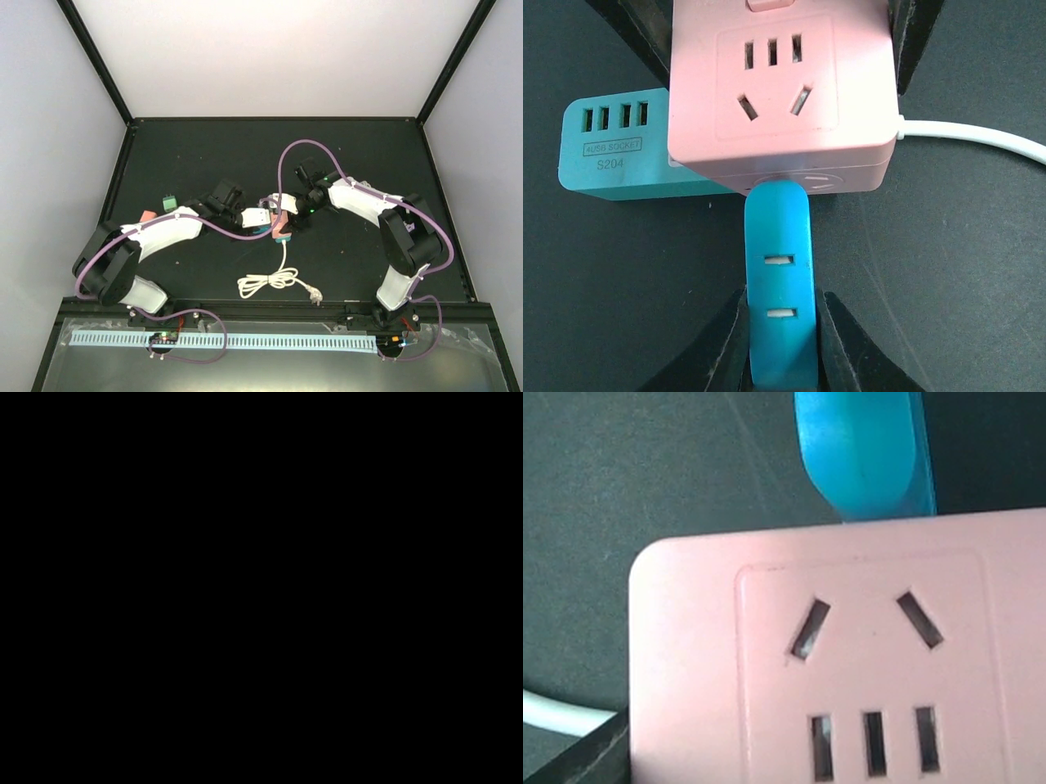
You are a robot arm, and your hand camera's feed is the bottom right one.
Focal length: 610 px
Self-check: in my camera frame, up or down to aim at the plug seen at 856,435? Up.
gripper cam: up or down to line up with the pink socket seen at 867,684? Up, toward the pink socket seen at 867,684.
